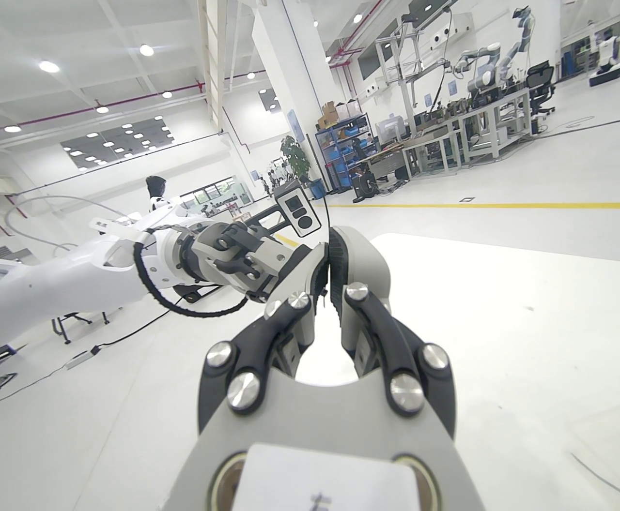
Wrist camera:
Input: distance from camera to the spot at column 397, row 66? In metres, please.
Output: 3.738
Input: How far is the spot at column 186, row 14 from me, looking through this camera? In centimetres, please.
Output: 466.2
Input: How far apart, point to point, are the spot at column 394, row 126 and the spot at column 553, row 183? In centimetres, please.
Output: 266.2
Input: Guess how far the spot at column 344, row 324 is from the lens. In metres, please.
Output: 0.089
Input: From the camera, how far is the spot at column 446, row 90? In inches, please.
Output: 160.8
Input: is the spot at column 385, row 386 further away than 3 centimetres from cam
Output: Yes.
